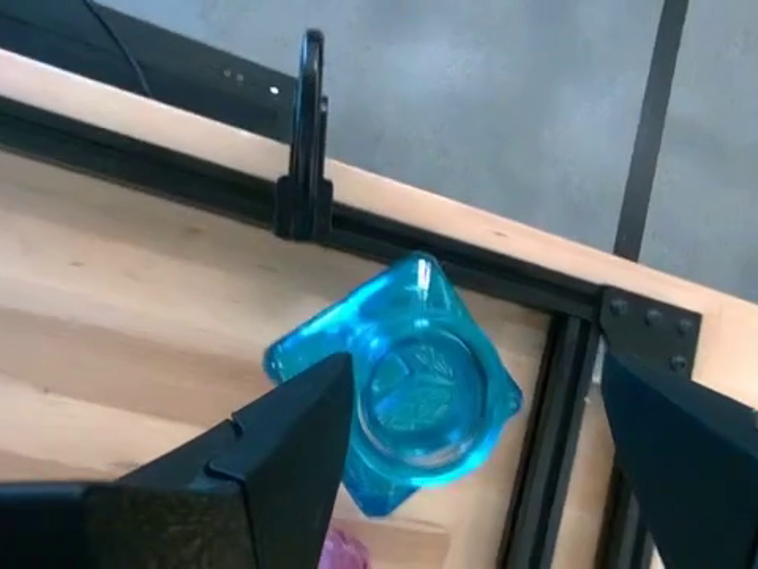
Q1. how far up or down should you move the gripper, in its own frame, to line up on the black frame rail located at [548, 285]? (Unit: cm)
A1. down by 3.7 cm

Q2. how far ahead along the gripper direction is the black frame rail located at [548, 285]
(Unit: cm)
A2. 15.2 cm

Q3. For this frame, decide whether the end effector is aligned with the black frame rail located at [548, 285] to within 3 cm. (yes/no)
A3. no

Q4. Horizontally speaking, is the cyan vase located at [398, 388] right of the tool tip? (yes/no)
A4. no

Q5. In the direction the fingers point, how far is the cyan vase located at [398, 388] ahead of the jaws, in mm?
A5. 17 mm

